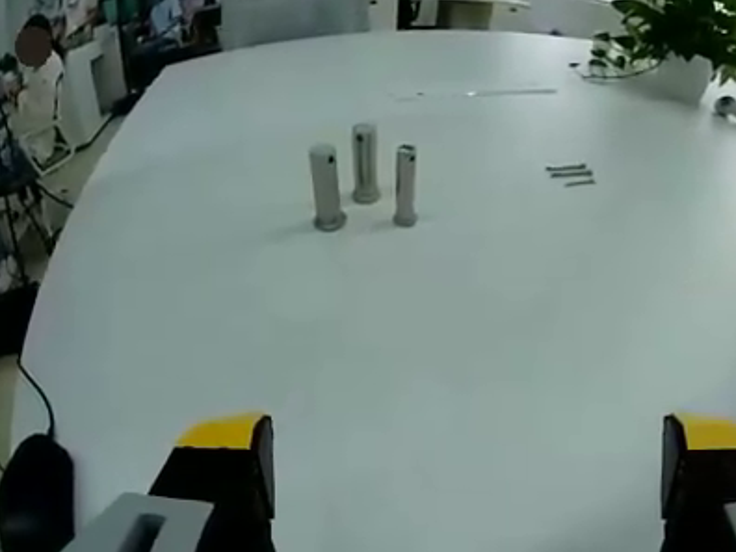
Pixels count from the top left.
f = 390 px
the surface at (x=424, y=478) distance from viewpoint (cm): 16.8
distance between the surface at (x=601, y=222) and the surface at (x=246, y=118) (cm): 45.5
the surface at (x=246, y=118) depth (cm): 49.3
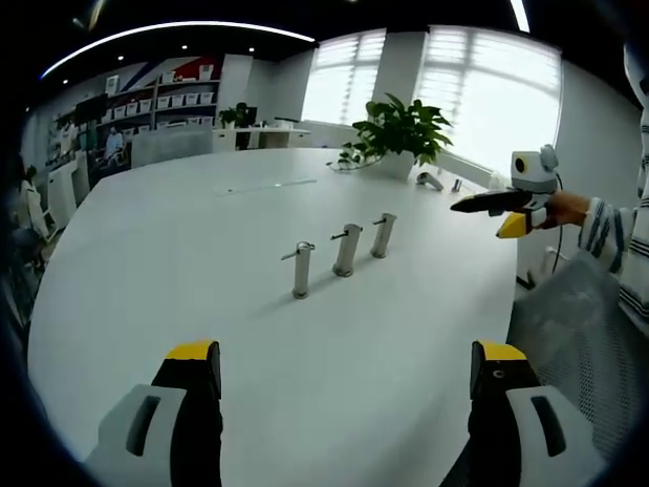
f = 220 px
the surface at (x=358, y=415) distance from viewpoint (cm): 13.0
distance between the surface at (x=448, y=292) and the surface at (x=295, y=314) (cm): 20.9
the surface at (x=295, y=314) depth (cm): 21.3
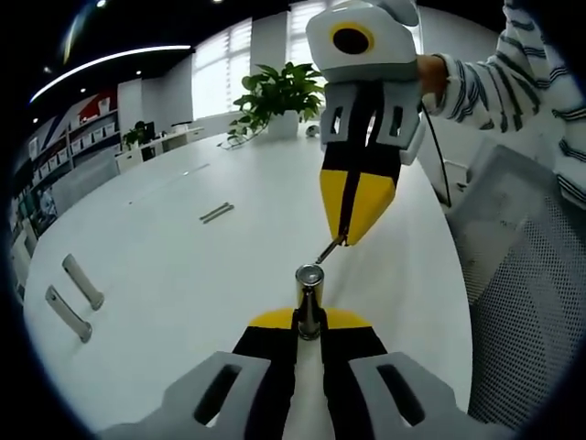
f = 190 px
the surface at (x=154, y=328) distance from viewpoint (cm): 10.6
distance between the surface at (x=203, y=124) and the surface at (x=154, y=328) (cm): 391.8
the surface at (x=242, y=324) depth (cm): 12.5
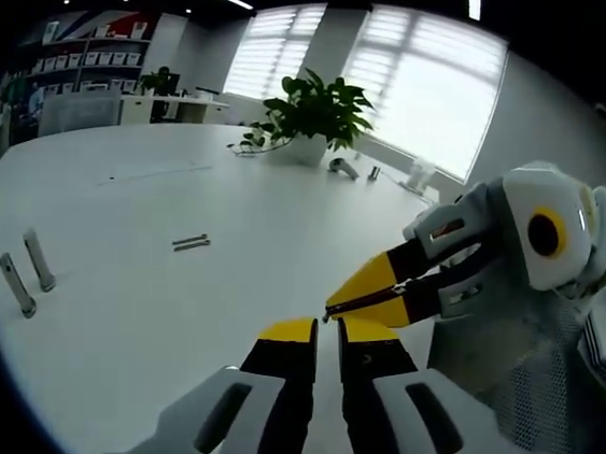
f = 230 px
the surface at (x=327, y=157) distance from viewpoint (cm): 110.5
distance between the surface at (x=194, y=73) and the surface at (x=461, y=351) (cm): 554.8
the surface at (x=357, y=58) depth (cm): 207.2
